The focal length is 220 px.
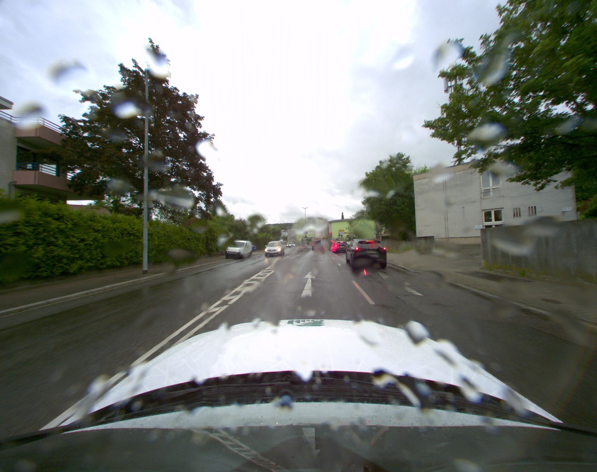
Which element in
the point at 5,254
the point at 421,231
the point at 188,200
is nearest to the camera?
the point at 5,254

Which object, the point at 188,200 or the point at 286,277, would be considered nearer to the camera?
the point at 286,277

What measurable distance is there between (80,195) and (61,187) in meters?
1.37

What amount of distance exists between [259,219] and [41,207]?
221ft

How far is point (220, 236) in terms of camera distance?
23940 millimetres

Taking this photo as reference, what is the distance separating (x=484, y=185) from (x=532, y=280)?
24601mm

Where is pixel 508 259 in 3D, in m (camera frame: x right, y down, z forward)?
(7.75, 0.92, 8.41)

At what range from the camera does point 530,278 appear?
7.19 m

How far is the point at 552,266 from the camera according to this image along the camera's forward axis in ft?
22.4

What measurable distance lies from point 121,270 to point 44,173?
843cm

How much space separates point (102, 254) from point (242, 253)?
11154 mm

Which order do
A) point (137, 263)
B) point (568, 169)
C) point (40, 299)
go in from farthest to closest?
1. point (137, 263)
2. point (568, 169)
3. point (40, 299)

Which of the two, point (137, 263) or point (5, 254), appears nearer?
point (5, 254)

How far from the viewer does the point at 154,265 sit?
14265 millimetres

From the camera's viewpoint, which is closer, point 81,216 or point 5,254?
point 5,254

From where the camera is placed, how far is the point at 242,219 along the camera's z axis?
37.2m

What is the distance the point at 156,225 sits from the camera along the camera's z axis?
14206 millimetres

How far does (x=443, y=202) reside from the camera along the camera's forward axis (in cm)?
2581

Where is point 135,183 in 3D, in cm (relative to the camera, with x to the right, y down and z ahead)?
(-1077, -325, 1439)

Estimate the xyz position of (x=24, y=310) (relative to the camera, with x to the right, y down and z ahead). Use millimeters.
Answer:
(-7137, 1905, 5724)

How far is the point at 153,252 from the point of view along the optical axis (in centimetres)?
1355

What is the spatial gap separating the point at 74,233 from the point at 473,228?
31.2 m

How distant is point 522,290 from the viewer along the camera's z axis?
231 inches
